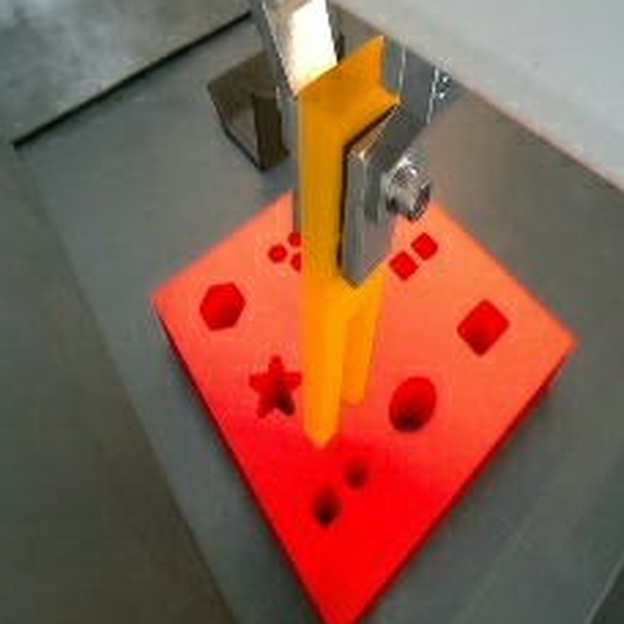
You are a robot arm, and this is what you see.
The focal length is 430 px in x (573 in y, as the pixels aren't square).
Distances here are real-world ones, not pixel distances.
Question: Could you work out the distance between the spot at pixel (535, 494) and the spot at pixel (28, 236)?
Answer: 46.4 cm.

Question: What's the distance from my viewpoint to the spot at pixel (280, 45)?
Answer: 11.5 cm.

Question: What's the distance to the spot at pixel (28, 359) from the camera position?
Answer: 30.5 cm.

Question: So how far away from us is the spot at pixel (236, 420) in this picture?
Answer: 28.7 cm.

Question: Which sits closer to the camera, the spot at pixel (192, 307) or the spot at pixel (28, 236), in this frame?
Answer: The spot at pixel (192, 307).

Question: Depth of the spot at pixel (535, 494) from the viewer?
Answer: 30.7 cm.

